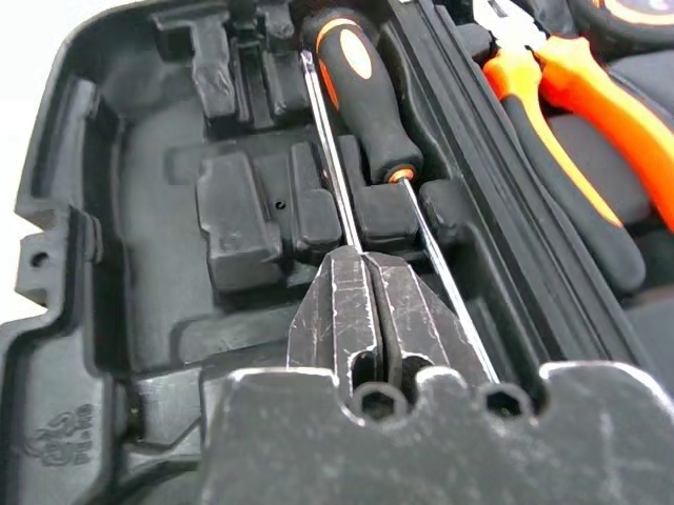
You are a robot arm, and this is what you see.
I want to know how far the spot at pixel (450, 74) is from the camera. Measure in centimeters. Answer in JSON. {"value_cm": 15.4}
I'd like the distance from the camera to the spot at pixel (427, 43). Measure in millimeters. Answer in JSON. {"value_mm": 162}
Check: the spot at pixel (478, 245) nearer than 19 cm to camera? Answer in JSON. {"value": true}
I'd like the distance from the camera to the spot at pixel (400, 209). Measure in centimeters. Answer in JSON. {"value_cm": 13.1}
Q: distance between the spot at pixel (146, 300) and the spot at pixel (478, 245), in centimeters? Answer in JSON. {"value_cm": 10.5}
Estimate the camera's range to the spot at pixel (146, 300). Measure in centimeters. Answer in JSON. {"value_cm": 13.6}
